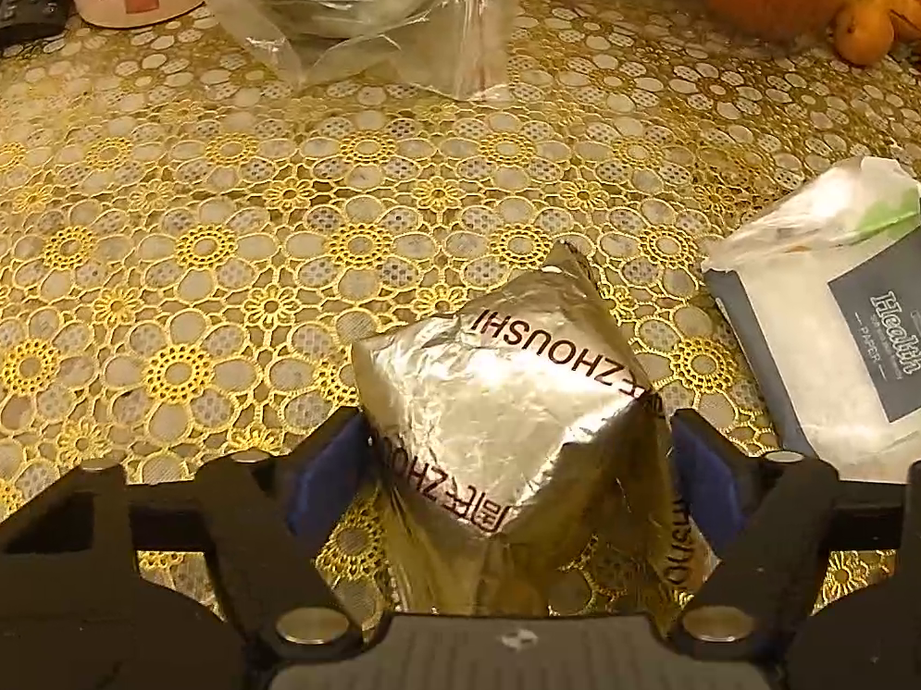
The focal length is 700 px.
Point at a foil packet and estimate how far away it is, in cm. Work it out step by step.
Location: (516, 413)
Edge pixels: (384, 494), (661, 411)
Span in the image = sqrt((661 - 384)^2 + (494 - 411)^2) = 289 px
Real span: about 5.6 cm
Depth = focal length * real span / span in the image = 700 * 5.6 / 289 = 13.6 cm
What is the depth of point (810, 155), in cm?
26.8
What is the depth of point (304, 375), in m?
0.174
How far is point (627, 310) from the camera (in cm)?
20.3
